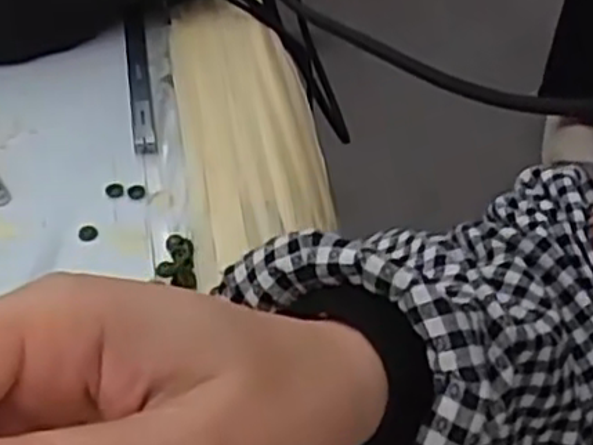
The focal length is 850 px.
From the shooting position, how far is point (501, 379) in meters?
0.265

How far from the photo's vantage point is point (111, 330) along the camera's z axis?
180 mm

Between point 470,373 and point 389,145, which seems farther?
point 389,145

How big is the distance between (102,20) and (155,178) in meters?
0.151

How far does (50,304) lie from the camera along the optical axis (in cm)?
17.8

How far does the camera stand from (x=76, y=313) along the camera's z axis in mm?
179

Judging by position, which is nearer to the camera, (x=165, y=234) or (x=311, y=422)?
(x=311, y=422)

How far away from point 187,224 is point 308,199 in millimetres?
58

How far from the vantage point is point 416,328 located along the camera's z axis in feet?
0.799

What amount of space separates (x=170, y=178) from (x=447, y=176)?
3.988 feet

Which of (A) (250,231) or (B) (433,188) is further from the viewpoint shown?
(B) (433,188)

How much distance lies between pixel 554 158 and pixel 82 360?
4.936 feet

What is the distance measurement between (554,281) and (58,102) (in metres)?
0.262

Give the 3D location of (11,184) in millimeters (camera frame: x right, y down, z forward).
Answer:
(-135, -18, 399)

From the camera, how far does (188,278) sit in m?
0.358

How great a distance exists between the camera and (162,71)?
1.518 feet

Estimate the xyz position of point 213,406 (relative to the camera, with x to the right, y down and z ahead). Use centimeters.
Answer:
(-1.7, 3.8, 17.7)

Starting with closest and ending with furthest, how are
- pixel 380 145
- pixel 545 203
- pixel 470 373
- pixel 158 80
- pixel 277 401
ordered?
pixel 277 401
pixel 470 373
pixel 545 203
pixel 158 80
pixel 380 145

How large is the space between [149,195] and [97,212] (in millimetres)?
25

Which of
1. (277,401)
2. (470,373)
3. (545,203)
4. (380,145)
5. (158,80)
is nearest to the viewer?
(277,401)

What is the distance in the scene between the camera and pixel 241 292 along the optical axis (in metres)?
0.282

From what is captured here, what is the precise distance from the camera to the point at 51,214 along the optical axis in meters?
0.385

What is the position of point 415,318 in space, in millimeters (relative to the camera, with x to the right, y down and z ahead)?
(34, 27, 243)
